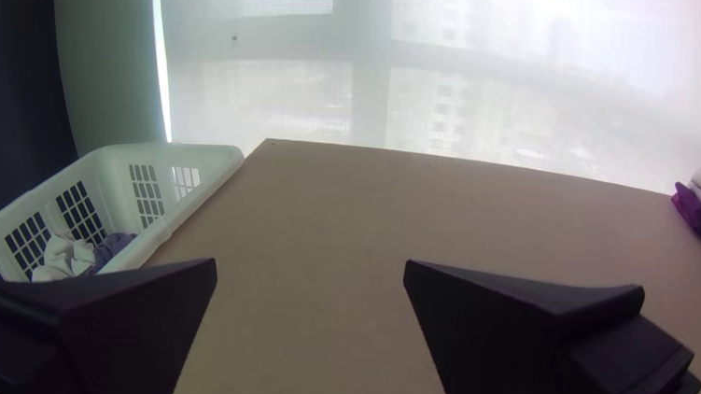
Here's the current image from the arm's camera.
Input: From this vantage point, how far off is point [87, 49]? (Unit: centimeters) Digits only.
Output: 68.3
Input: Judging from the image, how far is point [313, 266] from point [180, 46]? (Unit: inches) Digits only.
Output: 27.2
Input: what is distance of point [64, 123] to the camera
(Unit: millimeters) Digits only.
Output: 816
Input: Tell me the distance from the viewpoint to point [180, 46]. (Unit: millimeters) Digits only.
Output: 664
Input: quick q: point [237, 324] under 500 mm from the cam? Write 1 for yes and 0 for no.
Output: 1
